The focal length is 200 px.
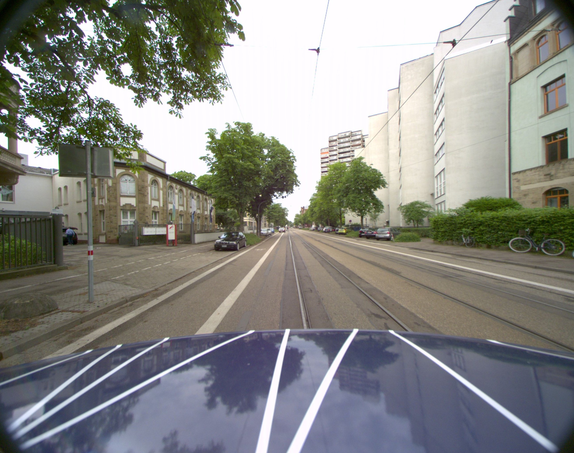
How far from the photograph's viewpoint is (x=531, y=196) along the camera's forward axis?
14314 mm

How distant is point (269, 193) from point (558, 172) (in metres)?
27.2

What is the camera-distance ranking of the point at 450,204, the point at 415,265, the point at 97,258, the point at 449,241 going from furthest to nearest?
the point at 450,204
the point at 449,241
the point at 97,258
the point at 415,265

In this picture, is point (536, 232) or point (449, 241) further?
point (449, 241)

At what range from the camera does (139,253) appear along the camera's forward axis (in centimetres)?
1308

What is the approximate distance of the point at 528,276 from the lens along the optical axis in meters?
6.42

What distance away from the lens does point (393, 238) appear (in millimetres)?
18216

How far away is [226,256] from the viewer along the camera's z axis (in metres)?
12.6

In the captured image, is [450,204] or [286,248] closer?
[286,248]

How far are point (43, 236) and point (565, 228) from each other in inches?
814

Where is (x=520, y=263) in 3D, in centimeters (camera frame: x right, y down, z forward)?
(940, 140, 816)

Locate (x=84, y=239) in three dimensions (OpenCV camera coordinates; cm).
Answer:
(-2251, 120, 2230)

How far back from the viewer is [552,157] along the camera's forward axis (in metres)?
15.4

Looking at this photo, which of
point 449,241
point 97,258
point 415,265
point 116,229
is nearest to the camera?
point 415,265

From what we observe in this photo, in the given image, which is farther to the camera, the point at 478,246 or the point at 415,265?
the point at 478,246

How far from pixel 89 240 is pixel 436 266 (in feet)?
101

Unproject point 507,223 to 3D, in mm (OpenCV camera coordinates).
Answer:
(11326, -285, 10399)

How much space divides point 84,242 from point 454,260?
32.9m

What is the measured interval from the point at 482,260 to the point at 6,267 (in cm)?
1794

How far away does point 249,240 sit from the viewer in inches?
805

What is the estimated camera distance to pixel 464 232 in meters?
12.0

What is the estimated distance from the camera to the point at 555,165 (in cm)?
1298

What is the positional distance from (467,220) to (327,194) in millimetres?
32673
